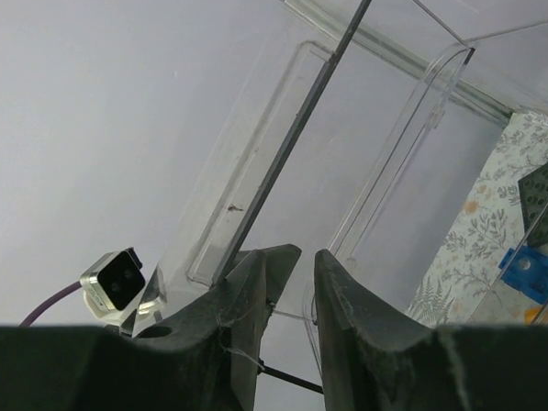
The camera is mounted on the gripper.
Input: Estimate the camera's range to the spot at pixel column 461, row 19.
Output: It's roughly 53.0 centimetres from the lens.
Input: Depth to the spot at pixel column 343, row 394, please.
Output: About 7.3 centimetres from the camera.
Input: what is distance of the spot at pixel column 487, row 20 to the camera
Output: The spot at pixel column 487, row 20 sits about 50.3 centimetres away.
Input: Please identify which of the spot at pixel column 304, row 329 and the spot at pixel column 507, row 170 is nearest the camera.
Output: The spot at pixel column 507, row 170.
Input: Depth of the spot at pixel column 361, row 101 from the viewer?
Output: That's 73.7 centimetres.
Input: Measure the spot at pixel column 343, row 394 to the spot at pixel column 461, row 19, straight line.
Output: Close to 59.4 centimetres.
